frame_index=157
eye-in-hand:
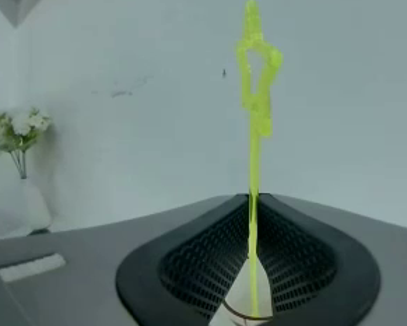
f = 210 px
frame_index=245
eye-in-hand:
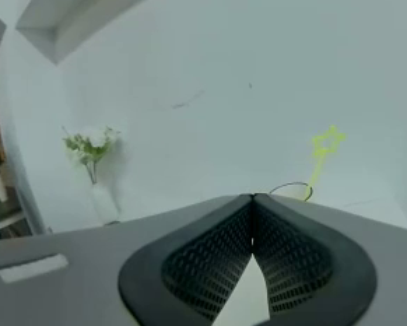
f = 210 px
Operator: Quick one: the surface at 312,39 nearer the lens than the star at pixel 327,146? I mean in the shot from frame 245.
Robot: yes
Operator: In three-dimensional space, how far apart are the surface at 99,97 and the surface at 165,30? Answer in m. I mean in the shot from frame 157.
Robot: roughly 0.168 metres
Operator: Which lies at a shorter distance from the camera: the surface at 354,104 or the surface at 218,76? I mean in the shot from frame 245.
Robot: the surface at 354,104
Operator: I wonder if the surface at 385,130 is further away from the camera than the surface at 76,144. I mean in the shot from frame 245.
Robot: no
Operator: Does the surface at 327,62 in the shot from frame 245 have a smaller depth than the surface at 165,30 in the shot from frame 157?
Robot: no
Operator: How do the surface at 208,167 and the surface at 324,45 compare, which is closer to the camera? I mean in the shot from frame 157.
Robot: the surface at 324,45
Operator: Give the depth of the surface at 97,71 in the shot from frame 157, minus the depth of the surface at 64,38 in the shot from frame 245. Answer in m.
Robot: -0.337 metres
